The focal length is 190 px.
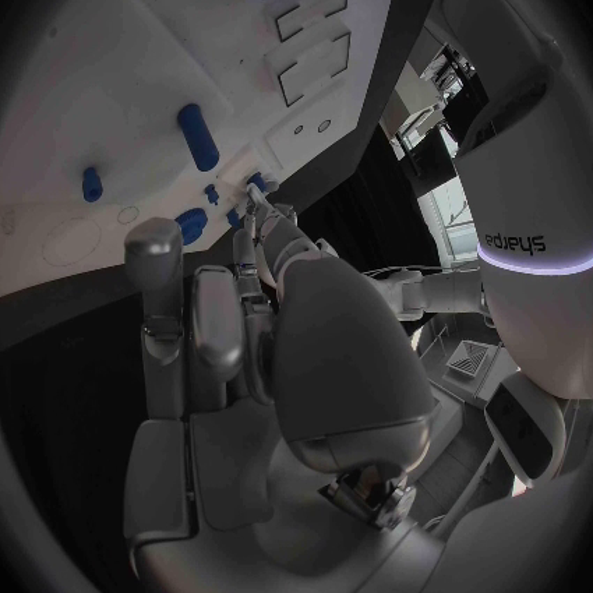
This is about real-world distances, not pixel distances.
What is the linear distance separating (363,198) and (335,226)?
303 millimetres

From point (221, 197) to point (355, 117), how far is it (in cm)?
25.0

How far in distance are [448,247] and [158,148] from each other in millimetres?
4133

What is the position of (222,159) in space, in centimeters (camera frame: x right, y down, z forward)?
(-8.1, -12.1, 17.3)

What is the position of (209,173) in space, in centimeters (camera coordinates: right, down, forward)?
(-9.7, -11.1, 17.8)

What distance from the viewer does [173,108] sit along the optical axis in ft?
0.245

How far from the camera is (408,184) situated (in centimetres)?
128.2

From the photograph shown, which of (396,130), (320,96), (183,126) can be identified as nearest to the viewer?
(183,126)

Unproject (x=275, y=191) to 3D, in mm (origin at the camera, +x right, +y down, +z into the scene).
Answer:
(-43, -178, 369)

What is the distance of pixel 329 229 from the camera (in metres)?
1.469

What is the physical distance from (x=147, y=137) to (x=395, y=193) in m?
1.657

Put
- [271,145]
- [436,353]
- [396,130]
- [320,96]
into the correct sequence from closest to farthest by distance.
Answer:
[320,96] → [271,145] → [396,130] → [436,353]

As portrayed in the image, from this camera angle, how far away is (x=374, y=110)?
270 millimetres

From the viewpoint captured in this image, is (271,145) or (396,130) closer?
(271,145)

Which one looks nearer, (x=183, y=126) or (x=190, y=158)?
(x=183, y=126)

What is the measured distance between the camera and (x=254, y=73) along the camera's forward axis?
0.100m

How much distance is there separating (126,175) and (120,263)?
0.149 metres

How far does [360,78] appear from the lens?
0.163 metres

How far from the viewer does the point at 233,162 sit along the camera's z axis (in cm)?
18.3

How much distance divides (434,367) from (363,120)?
3.207 meters

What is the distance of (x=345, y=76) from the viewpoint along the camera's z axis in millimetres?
150

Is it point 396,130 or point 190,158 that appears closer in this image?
point 190,158

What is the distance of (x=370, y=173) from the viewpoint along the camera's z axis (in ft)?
4.397
